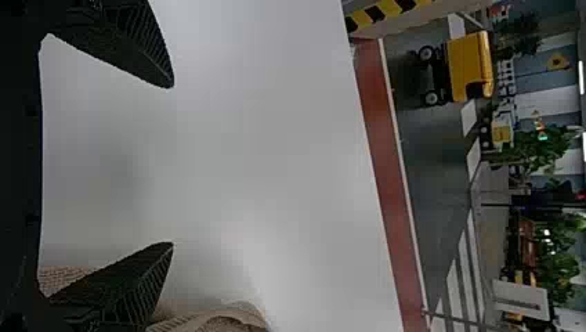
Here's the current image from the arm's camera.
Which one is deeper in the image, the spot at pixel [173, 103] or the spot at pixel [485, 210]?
The spot at pixel [485, 210].
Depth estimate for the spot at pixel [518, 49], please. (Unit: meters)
11.16 meters.
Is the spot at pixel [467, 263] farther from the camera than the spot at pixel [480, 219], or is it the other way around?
The spot at pixel [480, 219].
